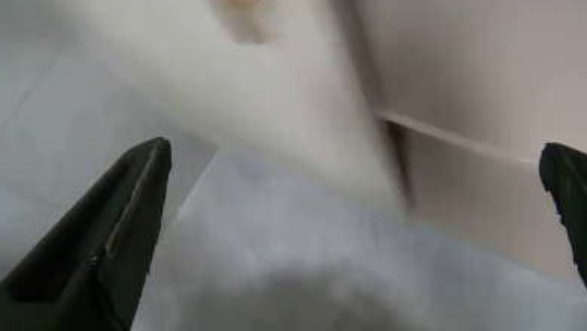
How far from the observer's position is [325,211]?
0.84 metres

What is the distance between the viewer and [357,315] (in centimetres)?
76.1

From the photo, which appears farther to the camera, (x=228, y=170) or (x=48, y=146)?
(x=228, y=170)

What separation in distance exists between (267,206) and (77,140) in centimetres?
33.4

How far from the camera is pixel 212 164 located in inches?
36.36

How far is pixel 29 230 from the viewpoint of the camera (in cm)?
68.1

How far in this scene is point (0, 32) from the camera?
1.821 ft

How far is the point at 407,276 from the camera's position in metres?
0.75

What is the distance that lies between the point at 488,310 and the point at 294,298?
0.30 metres

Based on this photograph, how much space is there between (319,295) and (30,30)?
1.794 ft

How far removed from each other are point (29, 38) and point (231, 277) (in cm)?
47.6

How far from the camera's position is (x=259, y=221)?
87.1cm

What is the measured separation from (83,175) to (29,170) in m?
0.08

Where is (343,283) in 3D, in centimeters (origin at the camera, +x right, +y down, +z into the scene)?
(8.3, 19.1, 78.5)

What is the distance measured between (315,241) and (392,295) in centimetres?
15.7

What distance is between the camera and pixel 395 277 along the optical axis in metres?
0.76

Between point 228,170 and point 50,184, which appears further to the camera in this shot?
point 228,170

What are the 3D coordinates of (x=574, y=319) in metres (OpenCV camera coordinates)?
(0.379, 0.209, 0.633)

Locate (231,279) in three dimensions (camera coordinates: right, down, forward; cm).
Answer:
(-10.5, 19.6, 84.7)

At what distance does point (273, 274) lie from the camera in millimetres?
829
